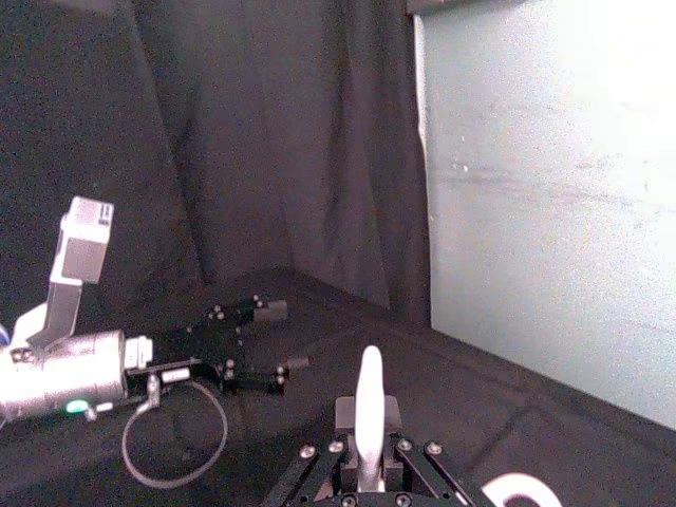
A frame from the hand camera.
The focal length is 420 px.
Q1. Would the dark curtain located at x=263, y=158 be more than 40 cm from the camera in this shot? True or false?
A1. true

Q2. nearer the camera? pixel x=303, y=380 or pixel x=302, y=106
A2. pixel x=303, y=380

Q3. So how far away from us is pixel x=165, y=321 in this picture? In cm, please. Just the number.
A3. 70.3

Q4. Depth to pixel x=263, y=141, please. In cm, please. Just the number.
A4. 79.8

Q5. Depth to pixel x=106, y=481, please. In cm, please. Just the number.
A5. 39.2

